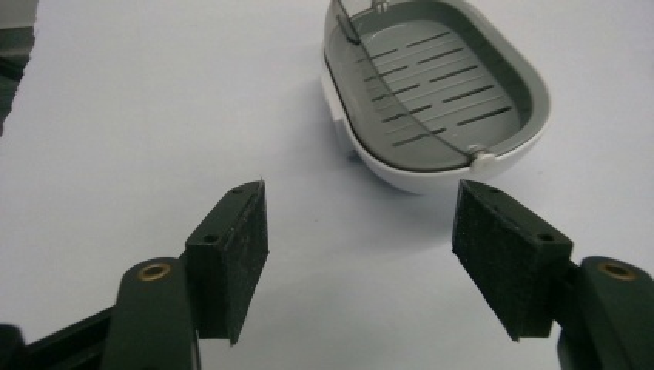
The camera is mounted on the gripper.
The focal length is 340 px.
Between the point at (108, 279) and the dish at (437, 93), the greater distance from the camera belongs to the dish at (437, 93).
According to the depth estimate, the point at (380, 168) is 14.5 centimetres from the camera.
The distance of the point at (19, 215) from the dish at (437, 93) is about 21.1 centimetres.
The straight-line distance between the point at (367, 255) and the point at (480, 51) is 11.9 centimetres.
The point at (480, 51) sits 17.1 centimetres from the camera.
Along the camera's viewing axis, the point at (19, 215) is 15.8 centimetres out.
